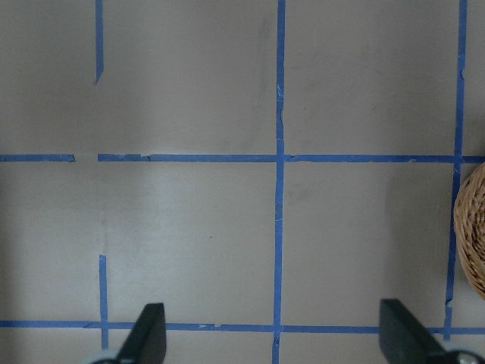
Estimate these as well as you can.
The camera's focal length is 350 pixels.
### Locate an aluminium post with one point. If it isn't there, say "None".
None

